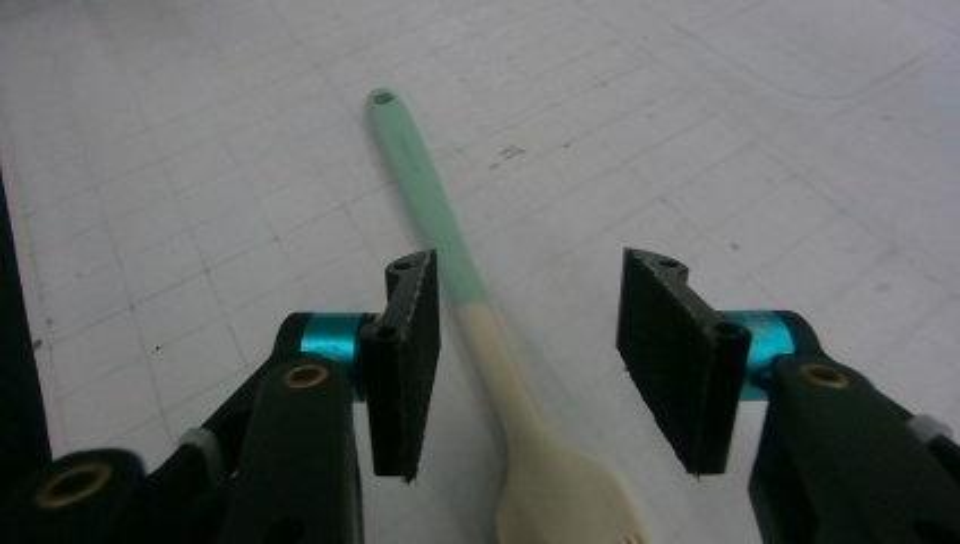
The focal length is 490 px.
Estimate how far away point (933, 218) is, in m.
0.166
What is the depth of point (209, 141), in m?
0.190
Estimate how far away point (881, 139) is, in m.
0.187
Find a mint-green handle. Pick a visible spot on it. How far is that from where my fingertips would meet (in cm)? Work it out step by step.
Where the fingertips would meet: at (518, 300), depth ≈ 11.2 cm
Mint-green handle: at (395, 128), depth ≈ 18.3 cm
Ahead = object depth − fingertip depth = 18.3 − 11.2 = 7.1 cm
Right of the fingertips ≈ -4.0 cm
Down from the fingertips ≈ -6.0 cm
Total distance = √(ahead² + right² + down²) = √(7.1² + (-4.0)² + (-6.0)²) = 10.1 cm
